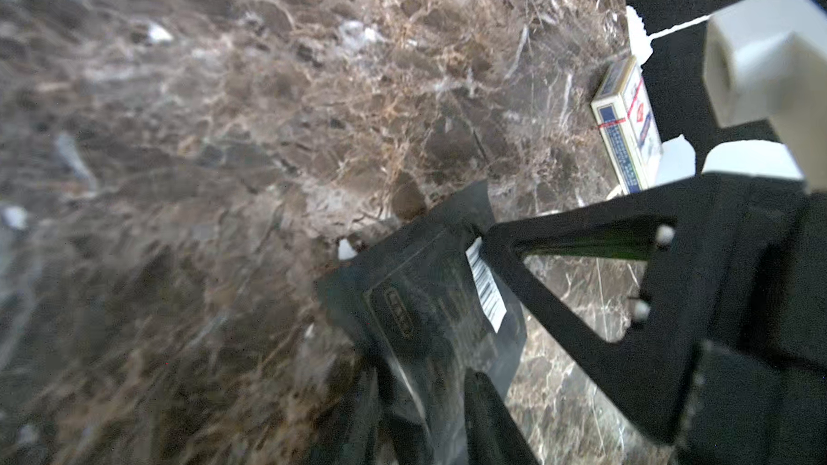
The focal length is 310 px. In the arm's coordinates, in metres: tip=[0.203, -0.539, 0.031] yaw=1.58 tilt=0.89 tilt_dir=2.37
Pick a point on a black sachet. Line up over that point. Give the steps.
Black sachet: at (432, 315)
Spot straight below the gripper: (412, 381)
Offset right in the image ≈ 0.009 m
Offset up in the image ≈ 0.018 m
Image right, in the arm's axes = (cos(yaw), sin(yaw)) = (cos(1.58), sin(1.58)) = (-0.009, 1.000)
Image up, in the arm's axes = (-sin(yaw), cos(yaw)) = (-1.000, -0.009)
Move = offset right * image right + offset up * image up = 0.009 * (-0.009, 1.000) + 0.018 * (-1.000, -0.009) = (-0.018, 0.009) m
Goal = tip + move = (0.203, -0.539) + (-0.018, 0.009) = (0.185, -0.530) m
Distance to move = sqrt((-0.018)^2 + 0.009^2) = 0.02012 m
Lined up to begin with (within 0.02 m)? 0.02012 >= 0.02, so no
